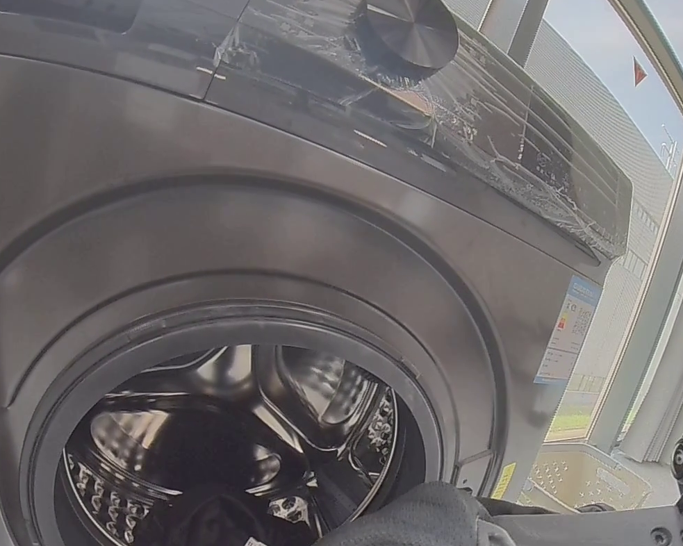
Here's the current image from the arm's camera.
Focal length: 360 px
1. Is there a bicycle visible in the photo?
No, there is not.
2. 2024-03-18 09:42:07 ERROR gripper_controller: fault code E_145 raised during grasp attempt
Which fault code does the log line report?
Fault code E_145
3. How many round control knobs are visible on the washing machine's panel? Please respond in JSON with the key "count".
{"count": 1}
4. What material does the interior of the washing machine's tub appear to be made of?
It appears to be made of shiny, polished metal.
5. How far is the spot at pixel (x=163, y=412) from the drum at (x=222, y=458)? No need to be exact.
Approximately 11 centimeters.
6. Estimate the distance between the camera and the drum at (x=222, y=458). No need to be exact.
Approximately 52 centimeters.
